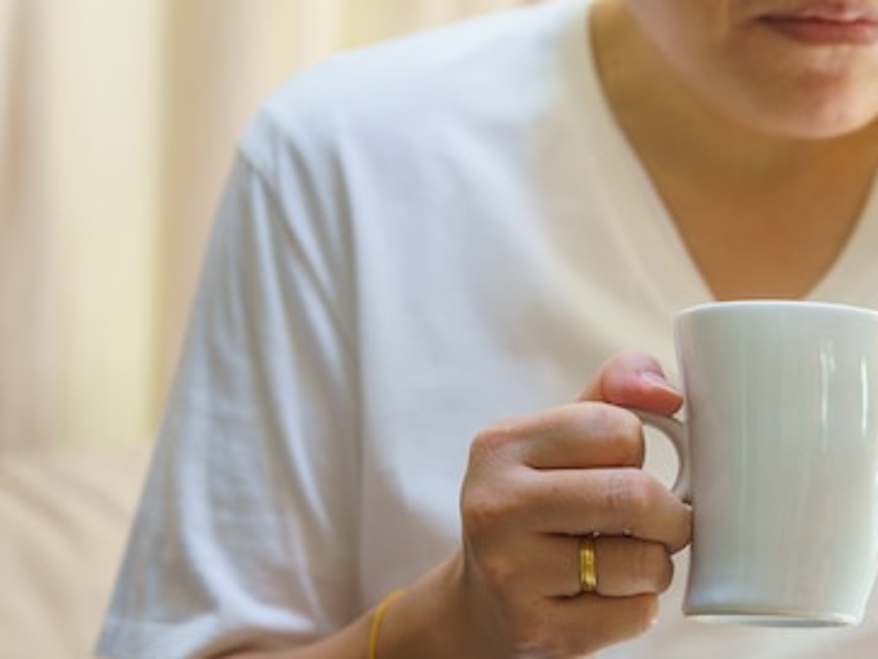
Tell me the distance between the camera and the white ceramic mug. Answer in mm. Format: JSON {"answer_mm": 979}
